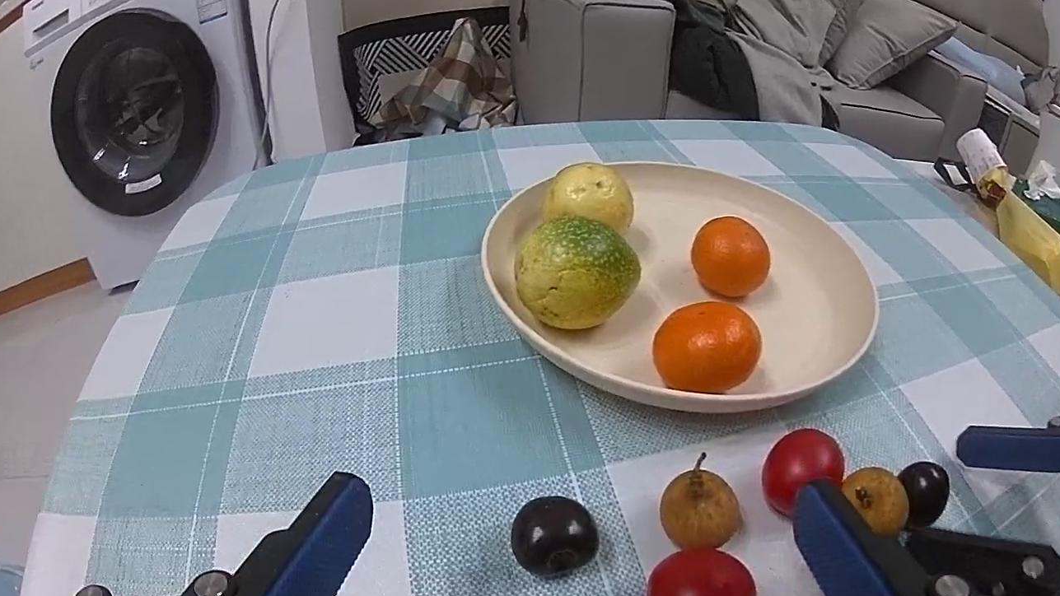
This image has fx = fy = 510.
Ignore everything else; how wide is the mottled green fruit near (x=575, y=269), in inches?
1.8 inches

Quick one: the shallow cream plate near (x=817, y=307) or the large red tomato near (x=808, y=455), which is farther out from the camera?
the shallow cream plate

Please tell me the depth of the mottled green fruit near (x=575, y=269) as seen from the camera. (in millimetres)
196 millimetres

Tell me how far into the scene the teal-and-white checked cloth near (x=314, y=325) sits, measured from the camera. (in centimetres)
22.6 centimetres

